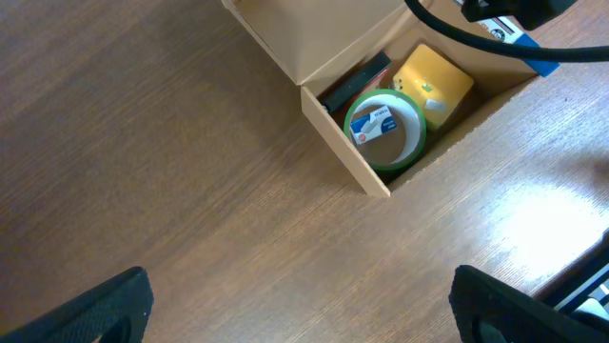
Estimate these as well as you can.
Operator: In a left-right flipped copy of this image, is the gripper to the right or left of the green tape roll?
Robot: right
Operator: Should a stitched panorama frame go on the right or left edge to reveal more space on the yellow notepad's side of the gripper?
Robot: right
